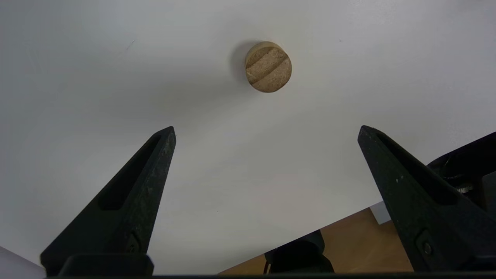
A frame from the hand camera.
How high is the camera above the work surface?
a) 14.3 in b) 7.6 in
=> b)
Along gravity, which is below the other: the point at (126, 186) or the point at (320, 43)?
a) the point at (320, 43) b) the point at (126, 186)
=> a)
